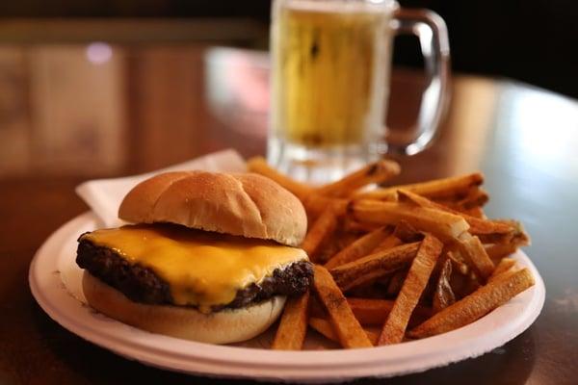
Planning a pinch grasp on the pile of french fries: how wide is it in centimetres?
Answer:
11.6
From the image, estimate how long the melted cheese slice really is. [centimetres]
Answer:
11.0
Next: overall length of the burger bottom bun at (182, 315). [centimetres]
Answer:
9.2
